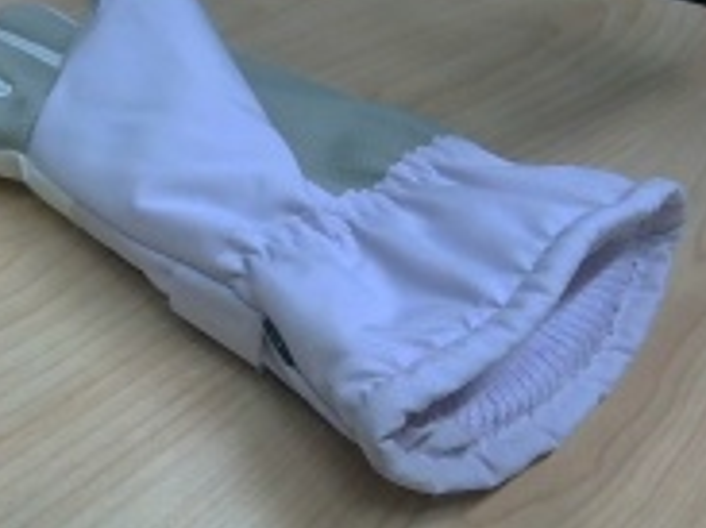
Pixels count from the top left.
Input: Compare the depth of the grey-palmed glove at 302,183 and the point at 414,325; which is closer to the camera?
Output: The point at 414,325
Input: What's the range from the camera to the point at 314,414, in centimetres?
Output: 18.0 centimetres
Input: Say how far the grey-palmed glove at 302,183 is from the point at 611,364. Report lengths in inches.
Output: 3.1 inches
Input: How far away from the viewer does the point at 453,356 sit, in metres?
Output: 0.148 metres
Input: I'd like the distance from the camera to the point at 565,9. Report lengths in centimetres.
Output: 42.7 centimetres
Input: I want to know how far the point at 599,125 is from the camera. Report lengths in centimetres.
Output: 31.7 centimetres
